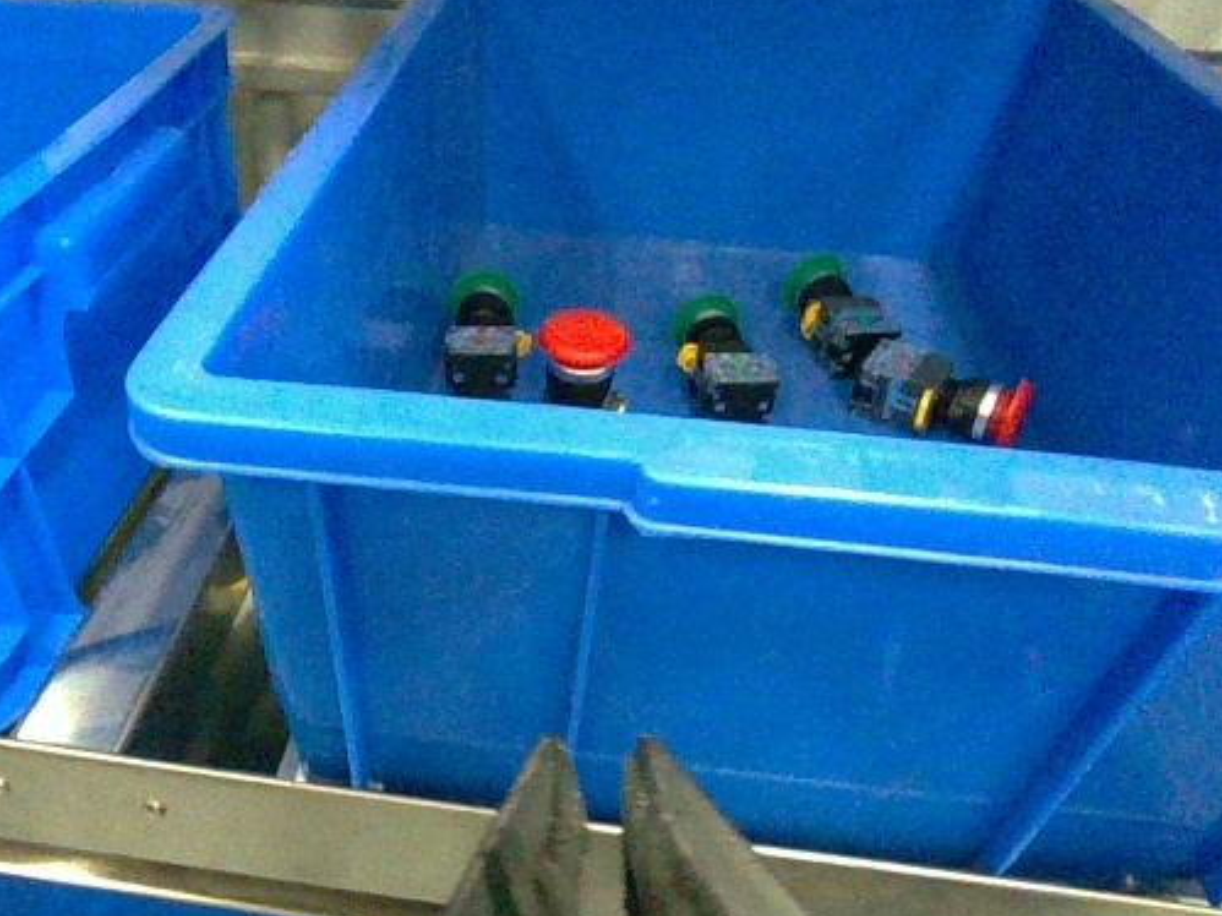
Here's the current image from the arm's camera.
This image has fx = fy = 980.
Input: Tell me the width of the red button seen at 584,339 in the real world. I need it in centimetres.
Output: around 4.4 cm
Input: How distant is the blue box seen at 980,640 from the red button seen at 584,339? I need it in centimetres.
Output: around 27.9 cm
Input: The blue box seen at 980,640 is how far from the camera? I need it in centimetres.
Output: around 23.7 cm
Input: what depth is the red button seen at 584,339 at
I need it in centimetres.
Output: around 47.4 cm
